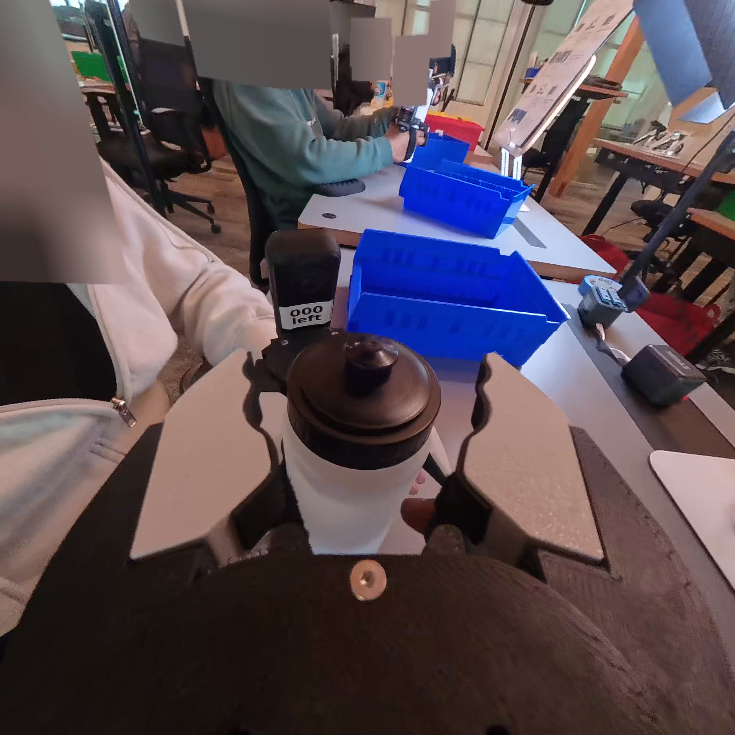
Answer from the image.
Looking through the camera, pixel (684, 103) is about 68.5 centimetres away.
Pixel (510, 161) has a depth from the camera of 106.6 centimetres.
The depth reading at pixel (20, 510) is 20.8 centimetres.
